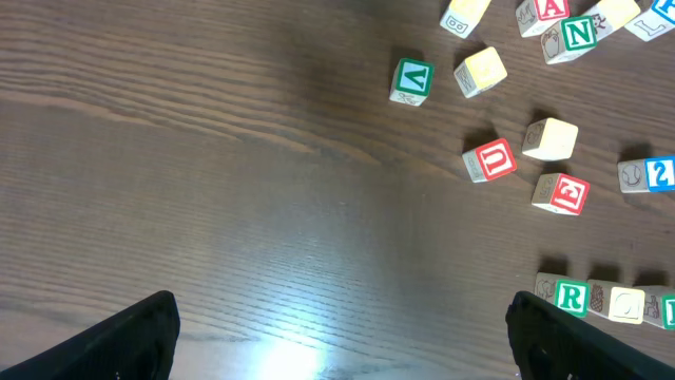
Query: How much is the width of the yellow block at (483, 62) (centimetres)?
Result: approx. 2.9 cm
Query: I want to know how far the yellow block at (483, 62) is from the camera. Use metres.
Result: approx. 0.299 m
